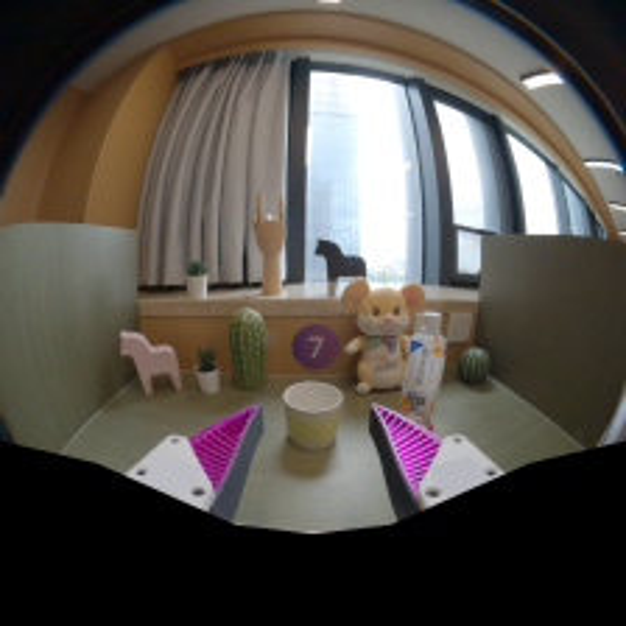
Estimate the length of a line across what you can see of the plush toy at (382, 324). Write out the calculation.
Actual span ≈ 21.9 cm
Edges: (382, 289), (382, 387)
Apparent span = 387 - 289 = 98 px
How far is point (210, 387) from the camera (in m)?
0.507
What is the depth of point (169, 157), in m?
0.703
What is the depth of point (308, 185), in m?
1.104
